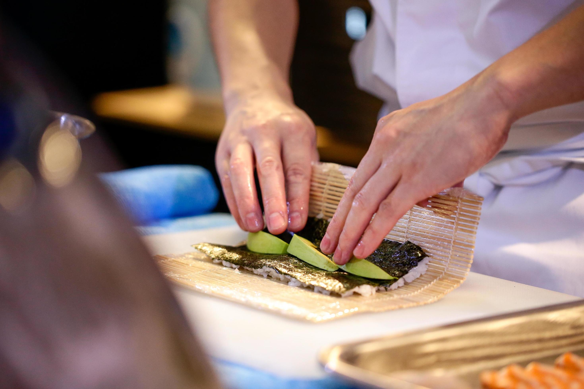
Prompt: What's the distance between the nori seaweed sheet at pixel (315, 275) and the blue cloth at pixel (163, 191) (m)?
Response: 0.267

Prompt: What's the distance between the surface at (441, 274) and the surface at (567, 62) (m)?
Response: 0.183

Prompt: What's the distance between the surface at (520, 168) and the surface at (126, 250) (m)?
Response: 0.422

Prompt: Which is farther away in this picture, the nori seaweed sheet at pixel (315, 275) or the blue cloth at pixel (163, 191)?
Response: blue cloth

